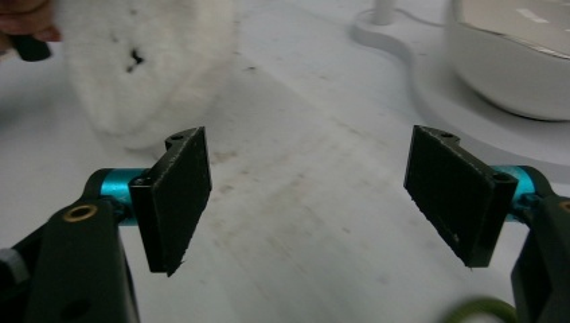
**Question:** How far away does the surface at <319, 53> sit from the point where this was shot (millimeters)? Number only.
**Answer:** 293

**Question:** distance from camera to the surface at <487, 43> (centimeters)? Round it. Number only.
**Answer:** 15

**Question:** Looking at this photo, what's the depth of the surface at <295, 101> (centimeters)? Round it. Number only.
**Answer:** 25

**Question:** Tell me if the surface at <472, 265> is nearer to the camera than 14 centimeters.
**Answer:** Yes.

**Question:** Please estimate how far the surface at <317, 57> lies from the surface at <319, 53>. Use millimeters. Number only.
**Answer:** 8

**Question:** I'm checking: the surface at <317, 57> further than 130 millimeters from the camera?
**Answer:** Yes.

